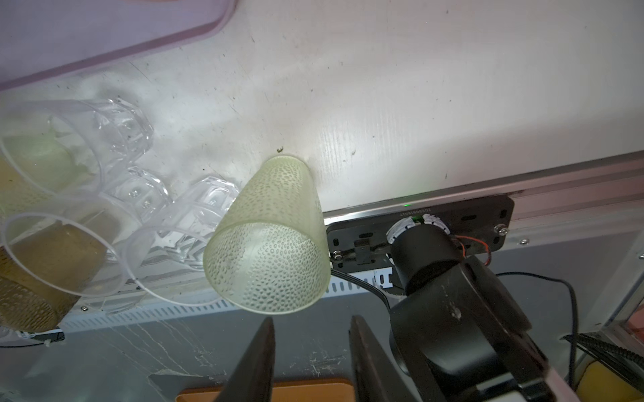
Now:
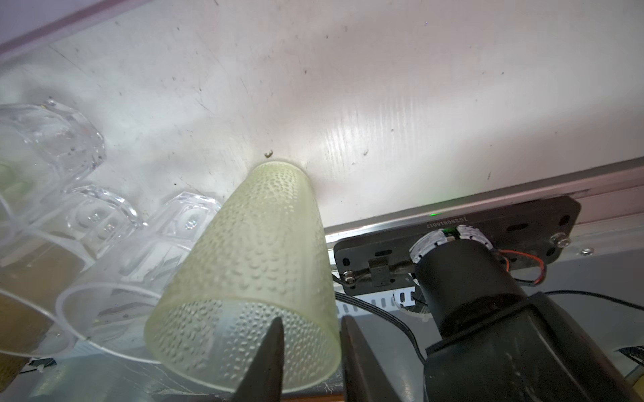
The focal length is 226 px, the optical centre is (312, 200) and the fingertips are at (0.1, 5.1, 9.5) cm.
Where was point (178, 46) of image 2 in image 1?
[222, 66]
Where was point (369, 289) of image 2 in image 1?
[354, 267]
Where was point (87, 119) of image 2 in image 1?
[143, 114]
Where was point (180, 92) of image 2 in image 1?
[218, 99]
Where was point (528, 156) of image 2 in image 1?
[474, 162]
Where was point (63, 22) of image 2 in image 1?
[144, 46]
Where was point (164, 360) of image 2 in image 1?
[209, 279]
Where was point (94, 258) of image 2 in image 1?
[141, 222]
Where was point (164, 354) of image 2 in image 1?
[210, 275]
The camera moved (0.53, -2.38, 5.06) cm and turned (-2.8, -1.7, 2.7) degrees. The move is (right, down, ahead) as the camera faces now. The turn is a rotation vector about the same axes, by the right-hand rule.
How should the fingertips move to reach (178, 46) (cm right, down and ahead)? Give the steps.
In image 1: (222, 66)
Lens distortion: small
Without the rotation = (222, 66) rotated by (2.8, 1.7, -2.7) degrees = (221, 57)
Shift in x = 221 − 178 = 43 px
Pixels from centre = 221 − 312 = -91 px
Depth = (focal length × move right − pixels from centre × move ahead) / shift = (226 × 0.53 − (-91) × 5.06) / 43 = (119.78 − (-460.46)) / 43 = 580.24 / 43 = 13.5 cm
Right of the camera ≈ -8.0 cm
Down from the camera ≈ -8.7 cm
From the fingertips = (right, down, depth) − fingertips = (-8.0, -8.7, 13.5) − (0.1, 5.1, 9.5) = (-8.1, -13.8, 4.0) cm
If I closed now, would that point be between the fingertips? no
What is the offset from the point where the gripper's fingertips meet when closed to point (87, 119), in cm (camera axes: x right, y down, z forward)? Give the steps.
In image 1: (143, 114)
Lens distortion: small
Without the rotation = (143, 114) rotated by (2.8, 1.7, -2.7) degrees = (146, 111)
Shift in x = 146 − 87 = 59 px
Pixels from centre = 146 − 312 = -166 px
Depth = (focal length × move right − pixels from centre × move ahead) / shift = (226 × 0.53 − (-166) × 5.06) / 59 = (119.78 − (-839.96)) / 59 = 959.74 / 59 = 16.3 cm
Right of the camera ≈ -16.3 cm
Down from the camera ≈ -5.5 cm
From the fingertips = (right, down, depth) − fingertips = (-16.3, -5.5, 16.3) − (0.1, 5.1, 9.5) = (-16.4, -10.6, 6.8) cm
If I closed now, would that point be between the fingertips? no
